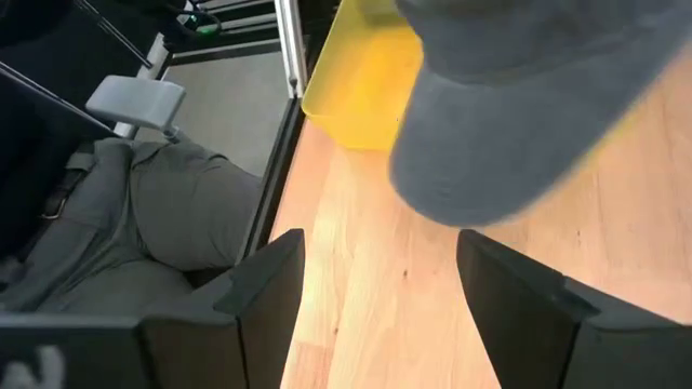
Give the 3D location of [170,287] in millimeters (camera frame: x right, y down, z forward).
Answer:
(-309, 165, 616)

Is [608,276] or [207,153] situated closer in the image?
[608,276]

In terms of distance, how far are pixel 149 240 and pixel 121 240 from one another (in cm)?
4.6

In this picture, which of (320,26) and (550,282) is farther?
(320,26)

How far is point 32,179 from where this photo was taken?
0.58 m

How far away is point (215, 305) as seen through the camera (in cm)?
6.3

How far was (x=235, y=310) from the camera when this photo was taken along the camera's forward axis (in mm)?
61

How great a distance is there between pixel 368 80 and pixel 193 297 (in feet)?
1.22

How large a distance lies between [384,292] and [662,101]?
27.6 centimetres

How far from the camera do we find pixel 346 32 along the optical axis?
0.39 m

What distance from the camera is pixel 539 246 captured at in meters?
0.27

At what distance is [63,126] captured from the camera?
0.65 metres

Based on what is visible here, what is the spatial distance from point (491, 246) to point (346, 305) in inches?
9.25

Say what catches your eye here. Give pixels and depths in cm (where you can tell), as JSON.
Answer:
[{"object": "yellow bin", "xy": [363, 92], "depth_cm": 39.6}, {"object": "cap", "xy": [519, 119]}]

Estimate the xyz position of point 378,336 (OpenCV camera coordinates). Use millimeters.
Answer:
(27, 116, 286)

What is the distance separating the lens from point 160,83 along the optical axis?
2.098 ft

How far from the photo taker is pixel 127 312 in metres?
0.57

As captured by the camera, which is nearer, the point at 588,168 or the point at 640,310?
the point at 640,310
